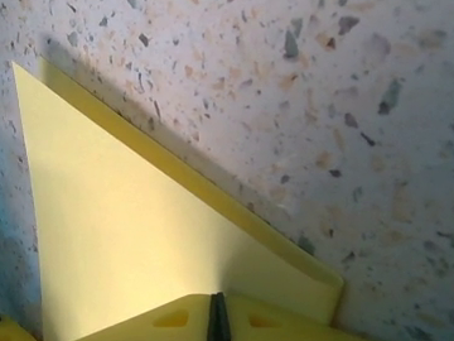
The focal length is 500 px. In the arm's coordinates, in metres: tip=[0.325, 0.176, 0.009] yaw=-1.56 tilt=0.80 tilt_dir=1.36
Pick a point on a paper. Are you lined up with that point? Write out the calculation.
Paper: at (138, 234)
Where the gripper would land if it went straight down: (230, 310)
Gap right in the image ≈ -0.029 m
Gap up in the image ≈ 0.005 m
Image right, in the arm's axes = (cos(yaw), sin(yaw)) = (cos(-1.56), sin(-1.56)) = (0.011, -1.000)
Image up, in the arm's axes = (-sin(yaw), cos(yaw)) = (1.000, 0.011)
Move = gap right × image right + gap up × image up = -0.029 × (0.011, -1.000) + 0.005 × (1.000, 0.011) = (0.005, 0.029) m
Goal = tip + move = (0.325, 0.176) + (0.005, 0.029) = (0.330, 0.205) m
Distance to move = √(0.005² + 0.029²) = 0.029 m
Lined up (within 0.02 m)? 0.029 ≥ 0.02, so no
